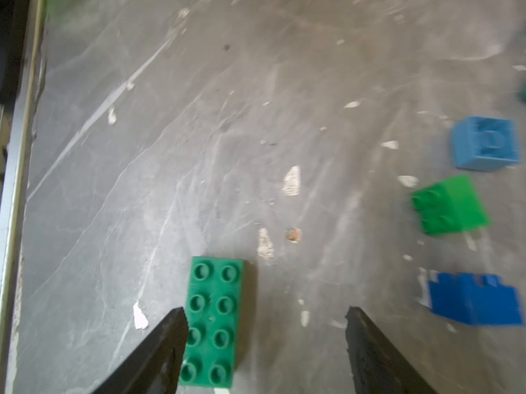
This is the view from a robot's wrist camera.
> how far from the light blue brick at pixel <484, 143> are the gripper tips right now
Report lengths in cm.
19.1 cm away.
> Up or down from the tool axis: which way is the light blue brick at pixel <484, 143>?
Move the gripper up.
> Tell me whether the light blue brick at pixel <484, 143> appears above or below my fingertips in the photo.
The light blue brick at pixel <484, 143> appears above the fingertips in the photo.
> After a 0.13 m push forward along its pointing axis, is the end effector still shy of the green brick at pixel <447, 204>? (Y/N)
N.
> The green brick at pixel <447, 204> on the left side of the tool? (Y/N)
N.
